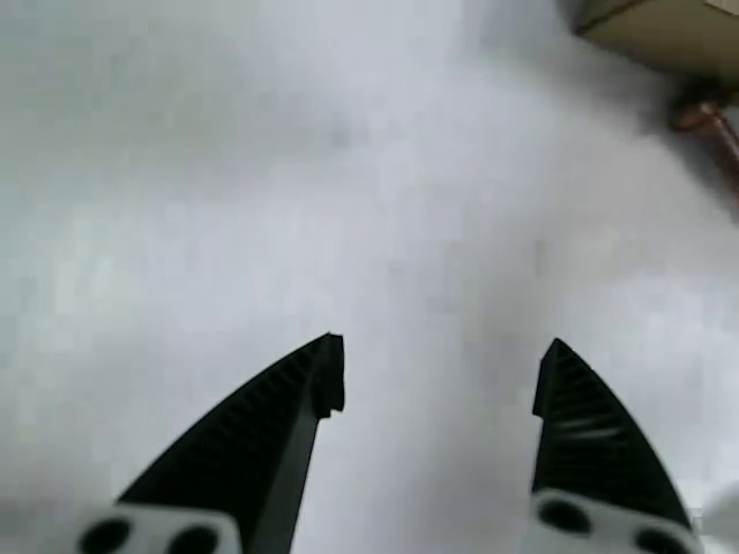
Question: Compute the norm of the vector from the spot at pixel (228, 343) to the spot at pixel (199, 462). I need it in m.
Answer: Around 0.108 meters.

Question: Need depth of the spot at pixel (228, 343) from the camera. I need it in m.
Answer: Around 0.196 meters.

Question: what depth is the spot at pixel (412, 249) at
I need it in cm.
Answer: Around 19.9 centimeters.

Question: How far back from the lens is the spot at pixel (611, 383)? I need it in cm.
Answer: Around 21.5 centimeters.

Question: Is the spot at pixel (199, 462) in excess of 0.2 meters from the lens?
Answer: Nope.

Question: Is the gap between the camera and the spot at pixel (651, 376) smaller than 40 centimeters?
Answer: Yep.

